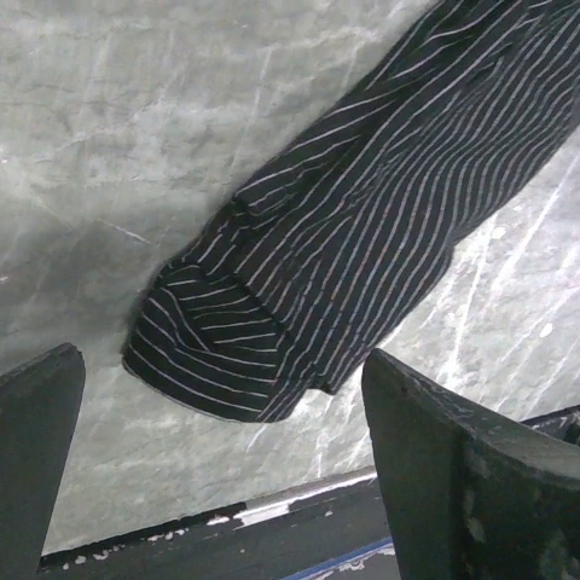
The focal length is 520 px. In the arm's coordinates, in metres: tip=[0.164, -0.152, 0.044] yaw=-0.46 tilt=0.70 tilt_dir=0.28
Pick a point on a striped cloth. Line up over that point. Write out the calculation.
Striped cloth: pixel (319, 256)
Spot straight below the gripper: (172, 309)
Error right in the image ≈ 0.055 m
Error up in the image ≈ 0.011 m
Image right, in the arm's axes = (cos(yaw), sin(yaw)) = (cos(-0.46), sin(-0.46)) = (0.896, -0.444)
Image up, in the arm's axes = (-sin(yaw), cos(yaw)) = (0.444, 0.896)
Move = error right × image right + error up × image up = 0.055 × (0.896, -0.444) + 0.011 × (0.444, 0.896) = (0.054, -0.015) m
Target = tip + move = (0.164, -0.152) + (0.054, -0.015) = (0.218, -0.167) m
Distance to move = √(0.054² + (-0.015)²) = 0.056 m
Lined up before moving (within 0.02 m)? 0.056 ≥ 0.02, so no
